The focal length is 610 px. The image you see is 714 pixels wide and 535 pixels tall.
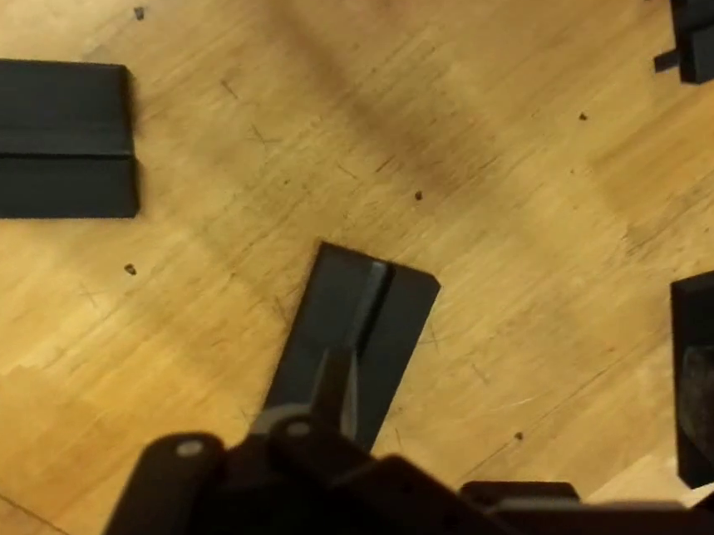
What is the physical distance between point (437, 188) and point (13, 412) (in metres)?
0.24

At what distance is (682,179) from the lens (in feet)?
1.04

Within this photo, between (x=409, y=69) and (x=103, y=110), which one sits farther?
(x=409, y=69)

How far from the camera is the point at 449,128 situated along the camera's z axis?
0.967 ft

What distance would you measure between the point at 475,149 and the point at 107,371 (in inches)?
8.45

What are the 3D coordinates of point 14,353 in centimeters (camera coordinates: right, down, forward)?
(-16.4, 4.2, 30.6)

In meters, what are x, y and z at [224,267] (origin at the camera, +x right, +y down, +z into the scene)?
(-0.064, 0.000, 0.304)

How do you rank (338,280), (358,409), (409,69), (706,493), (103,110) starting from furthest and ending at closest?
(706,493), (358,409), (338,280), (409,69), (103,110)

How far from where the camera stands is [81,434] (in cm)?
32.6

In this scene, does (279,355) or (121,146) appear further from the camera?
(279,355)

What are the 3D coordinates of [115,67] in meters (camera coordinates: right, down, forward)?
(-0.097, -0.081, 0.259)

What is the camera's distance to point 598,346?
13.74 inches

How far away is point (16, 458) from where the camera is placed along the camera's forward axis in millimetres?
326

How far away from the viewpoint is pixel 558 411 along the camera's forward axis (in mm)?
362

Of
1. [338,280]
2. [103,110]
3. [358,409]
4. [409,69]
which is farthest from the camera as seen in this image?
[358,409]

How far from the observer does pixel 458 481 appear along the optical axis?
37.1cm

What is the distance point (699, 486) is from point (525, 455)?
128mm

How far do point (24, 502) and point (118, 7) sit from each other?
0.837ft

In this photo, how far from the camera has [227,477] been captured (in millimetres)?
106

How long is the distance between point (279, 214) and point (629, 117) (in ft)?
0.60

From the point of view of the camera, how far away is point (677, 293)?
340 millimetres

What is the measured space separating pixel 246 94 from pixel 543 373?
0.734 ft

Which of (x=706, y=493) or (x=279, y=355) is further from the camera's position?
(x=706, y=493)
